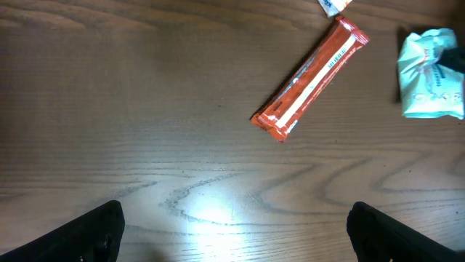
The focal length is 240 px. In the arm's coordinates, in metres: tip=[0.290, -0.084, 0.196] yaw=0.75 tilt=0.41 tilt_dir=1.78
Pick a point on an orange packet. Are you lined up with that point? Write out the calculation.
Orange packet: at (277, 118)
Going straight down, the gripper lands at: (197, 141)
Gap right in the picture ≈ 0.097 m
Gap up in the picture ≈ 0.027 m
Picture right, in the arm's axes = (cos(yaw), sin(yaw)) = (cos(0.75), sin(0.75)) = (0.732, 0.682)
Picture up, in the arm's axes = (-sin(yaw), cos(yaw)) = (-0.682, 0.732)
Move = gap right × picture right + gap up × picture up = 0.097 × (0.732, 0.682) + 0.027 × (-0.682, 0.732) = (0.053, 0.086) m
Target = tip + move = (0.290, -0.084) + (0.053, 0.086) = (0.343, 0.002) m
Length of the move = √(0.053² + 0.086²) = 0.101 m
Lined up (within 0.02 m)? 0.101 ≥ 0.02, so no
